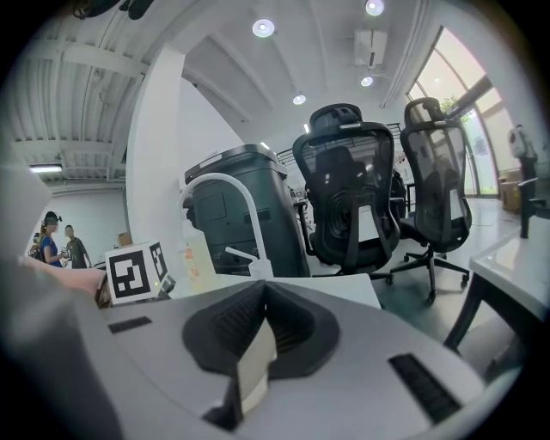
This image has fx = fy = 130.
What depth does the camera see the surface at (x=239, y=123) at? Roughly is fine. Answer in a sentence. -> The surface at (x=239, y=123) lies at roughly 175 in from the camera.
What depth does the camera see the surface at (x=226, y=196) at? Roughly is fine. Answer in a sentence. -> The surface at (x=226, y=196) lies at roughly 24 in from the camera.
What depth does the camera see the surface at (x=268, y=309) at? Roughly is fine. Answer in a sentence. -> The surface at (x=268, y=309) lies at roughly 4 in from the camera.
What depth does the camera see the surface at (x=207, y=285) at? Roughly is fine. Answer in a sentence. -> The surface at (x=207, y=285) lies at roughly 16 in from the camera.
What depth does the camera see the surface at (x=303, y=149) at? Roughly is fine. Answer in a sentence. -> The surface at (x=303, y=149) lies at roughly 21 in from the camera.
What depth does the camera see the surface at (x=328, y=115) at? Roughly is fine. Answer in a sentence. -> The surface at (x=328, y=115) lies at roughly 19 in from the camera.
